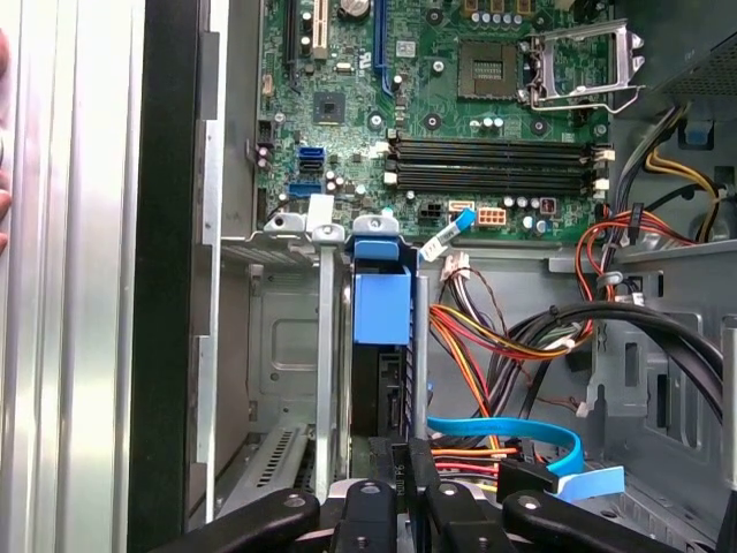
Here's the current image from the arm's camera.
Operator: Which is closer to where the photo was taken from, the point at x=42, y=69 or the point at x=320, y=346?
Robot: The point at x=320, y=346.
Operator: the point at x=158, y=120 or the point at x=127, y=182 nearer to camera
Robot: The point at x=158, y=120.
Operator: Which of the point at x=694, y=464 or the point at x=115, y=319 is the shorter distance from the camera?
Robot: The point at x=694, y=464.
